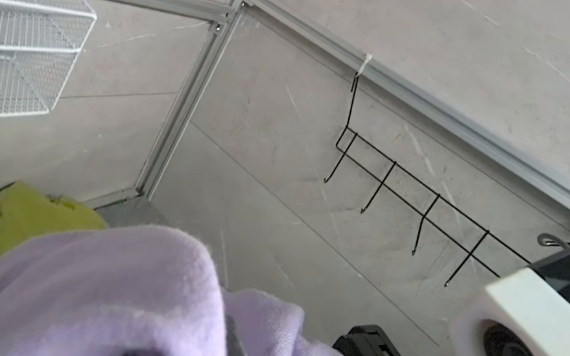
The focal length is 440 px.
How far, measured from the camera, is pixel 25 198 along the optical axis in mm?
631

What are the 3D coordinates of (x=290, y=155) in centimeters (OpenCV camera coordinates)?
(0.5, -4.4, 84.7)

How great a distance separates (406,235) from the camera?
78.7 cm

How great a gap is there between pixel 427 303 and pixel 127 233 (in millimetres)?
760

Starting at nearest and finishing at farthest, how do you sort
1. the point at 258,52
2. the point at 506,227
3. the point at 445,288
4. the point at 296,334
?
the point at 296,334 < the point at 506,227 < the point at 445,288 < the point at 258,52

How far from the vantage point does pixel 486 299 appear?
146 millimetres

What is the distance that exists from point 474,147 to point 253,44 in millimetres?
408

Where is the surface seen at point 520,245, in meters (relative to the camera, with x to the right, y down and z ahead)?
(0.322, 0.080, 0.720)

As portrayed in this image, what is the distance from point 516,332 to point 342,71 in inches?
26.44

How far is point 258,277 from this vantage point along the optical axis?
92.1 centimetres

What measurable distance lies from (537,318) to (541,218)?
24.66 inches

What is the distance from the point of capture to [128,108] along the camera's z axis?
776 mm

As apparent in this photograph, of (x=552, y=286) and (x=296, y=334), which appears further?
(x=552, y=286)

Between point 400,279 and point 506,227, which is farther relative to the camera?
point 400,279

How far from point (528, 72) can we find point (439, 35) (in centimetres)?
12.4

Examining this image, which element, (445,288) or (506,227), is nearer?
(506,227)

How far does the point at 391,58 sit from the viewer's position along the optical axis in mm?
742

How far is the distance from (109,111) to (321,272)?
1.557ft

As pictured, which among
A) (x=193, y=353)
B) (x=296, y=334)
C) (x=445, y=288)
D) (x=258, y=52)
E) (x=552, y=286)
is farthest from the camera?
(x=258, y=52)

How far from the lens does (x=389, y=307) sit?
2.692ft

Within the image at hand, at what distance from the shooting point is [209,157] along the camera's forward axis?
0.93 metres

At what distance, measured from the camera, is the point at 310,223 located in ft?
2.80

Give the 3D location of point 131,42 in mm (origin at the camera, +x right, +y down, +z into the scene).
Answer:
(-255, -209, 668)
